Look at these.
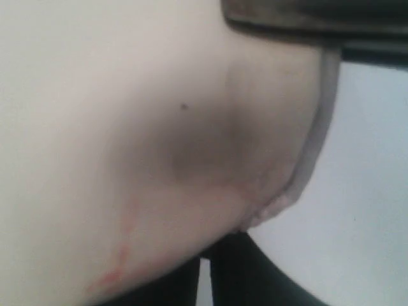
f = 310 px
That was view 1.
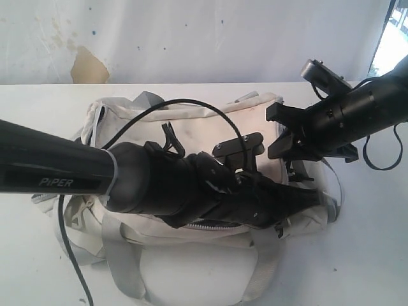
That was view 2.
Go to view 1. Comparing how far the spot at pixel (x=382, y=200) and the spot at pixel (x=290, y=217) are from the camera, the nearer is the spot at pixel (x=290, y=217).
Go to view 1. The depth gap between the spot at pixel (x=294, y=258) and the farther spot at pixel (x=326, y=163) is 4.3cm.
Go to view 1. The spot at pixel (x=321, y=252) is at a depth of 23.2cm.
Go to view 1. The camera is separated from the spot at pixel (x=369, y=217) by 27.5cm.
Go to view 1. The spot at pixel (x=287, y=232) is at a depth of 21.8cm.
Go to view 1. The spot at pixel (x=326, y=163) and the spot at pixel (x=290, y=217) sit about 6.4cm from each other.
